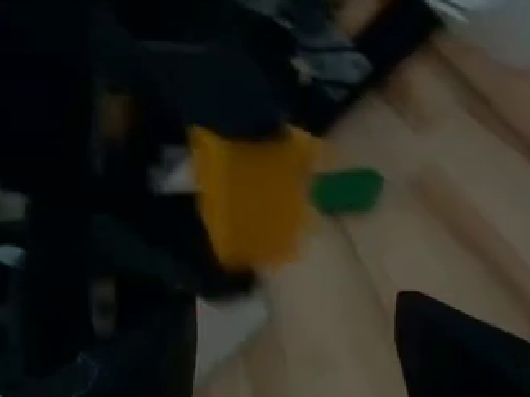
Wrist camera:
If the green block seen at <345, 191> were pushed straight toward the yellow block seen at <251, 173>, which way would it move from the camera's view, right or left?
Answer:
left
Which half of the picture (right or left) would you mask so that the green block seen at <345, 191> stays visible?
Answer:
left
